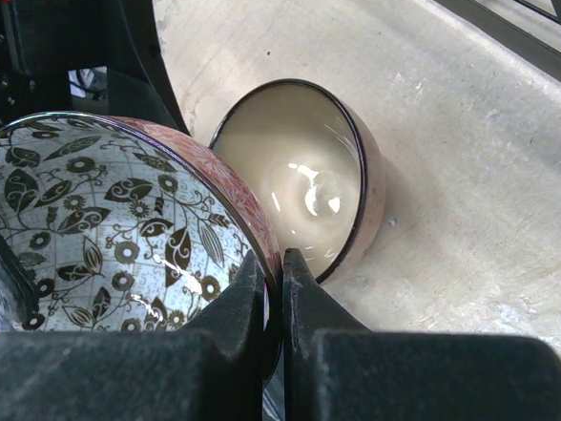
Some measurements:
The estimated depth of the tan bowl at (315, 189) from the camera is 29.3cm.
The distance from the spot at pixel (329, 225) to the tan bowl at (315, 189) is 2.9cm.
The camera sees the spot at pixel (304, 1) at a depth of 32.3cm.
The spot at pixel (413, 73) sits 26.0cm from the camera.
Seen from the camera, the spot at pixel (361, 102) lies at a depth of 28.4cm.
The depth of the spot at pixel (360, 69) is 28.6cm.
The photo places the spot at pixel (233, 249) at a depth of 15.4cm.
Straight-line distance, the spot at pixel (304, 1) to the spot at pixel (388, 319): 24.5cm.
